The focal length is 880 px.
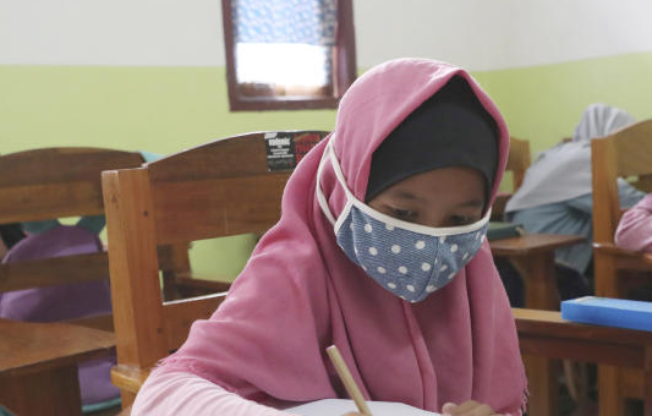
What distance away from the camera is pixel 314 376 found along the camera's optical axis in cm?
95

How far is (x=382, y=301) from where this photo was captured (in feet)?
3.39

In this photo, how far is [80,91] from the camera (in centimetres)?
299

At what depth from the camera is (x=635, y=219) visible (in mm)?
2062

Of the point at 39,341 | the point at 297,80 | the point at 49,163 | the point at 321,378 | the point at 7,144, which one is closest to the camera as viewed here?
the point at 321,378

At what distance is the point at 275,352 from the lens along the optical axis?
0.92 m

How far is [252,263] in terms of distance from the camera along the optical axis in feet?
3.19

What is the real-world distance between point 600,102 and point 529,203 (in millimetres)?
1212

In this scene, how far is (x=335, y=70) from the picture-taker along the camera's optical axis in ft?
12.3

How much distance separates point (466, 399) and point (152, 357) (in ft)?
1.49

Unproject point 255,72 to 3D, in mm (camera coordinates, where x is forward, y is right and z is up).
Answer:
(3509, -275, 529)

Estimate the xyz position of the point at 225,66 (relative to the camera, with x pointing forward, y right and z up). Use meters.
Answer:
(3.36, -0.37, 0.53)

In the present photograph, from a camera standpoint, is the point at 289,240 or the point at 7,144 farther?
the point at 7,144

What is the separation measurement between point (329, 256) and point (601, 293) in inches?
53.9

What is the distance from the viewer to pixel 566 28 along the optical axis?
401cm

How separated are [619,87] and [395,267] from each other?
3.14 meters

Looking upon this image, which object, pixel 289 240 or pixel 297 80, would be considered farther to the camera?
pixel 297 80

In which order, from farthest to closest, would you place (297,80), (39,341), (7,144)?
1. (297,80)
2. (7,144)
3. (39,341)

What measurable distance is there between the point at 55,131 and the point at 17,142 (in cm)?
13

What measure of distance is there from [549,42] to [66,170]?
9.26ft

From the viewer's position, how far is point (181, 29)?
10.6ft

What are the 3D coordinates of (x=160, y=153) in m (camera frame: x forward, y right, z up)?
(3.16, -0.58, 0.19)

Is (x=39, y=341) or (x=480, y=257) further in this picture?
(x=39, y=341)
